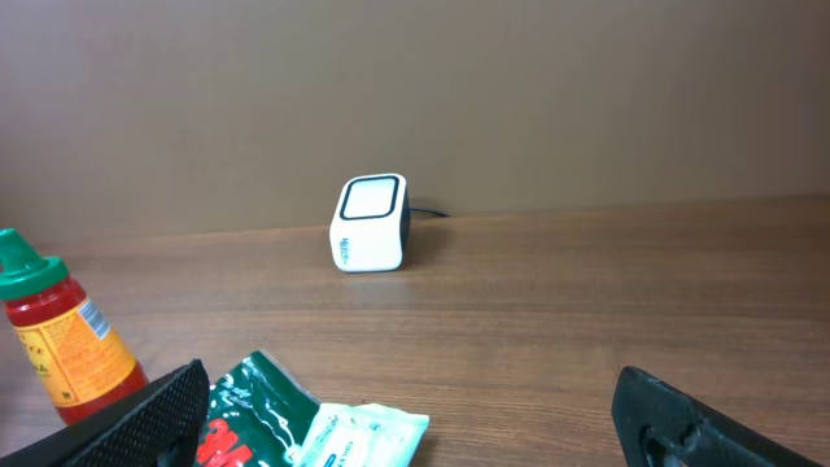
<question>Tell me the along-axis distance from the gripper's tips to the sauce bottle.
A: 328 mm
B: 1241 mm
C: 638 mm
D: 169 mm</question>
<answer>D: 169 mm</answer>
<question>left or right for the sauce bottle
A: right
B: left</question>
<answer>B: left</answer>
